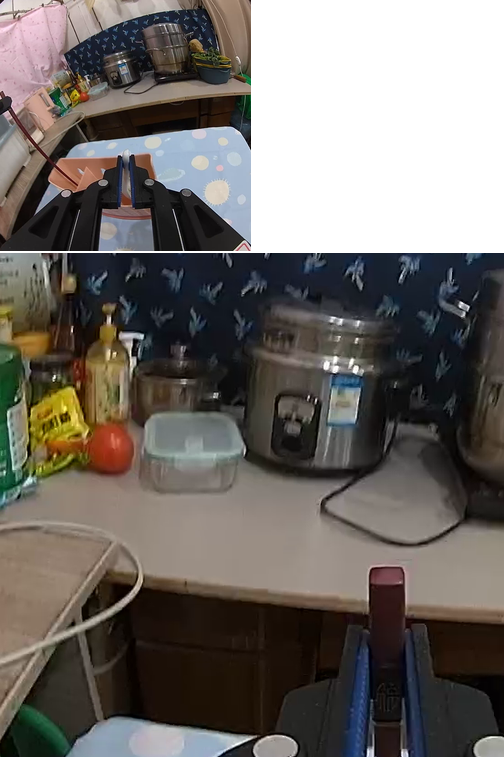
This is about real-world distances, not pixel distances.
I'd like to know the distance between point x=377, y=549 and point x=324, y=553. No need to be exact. 70 millimetres.
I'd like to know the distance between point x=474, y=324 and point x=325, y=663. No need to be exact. 554 millimetres.
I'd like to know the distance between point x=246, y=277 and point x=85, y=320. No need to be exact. 370 millimetres.
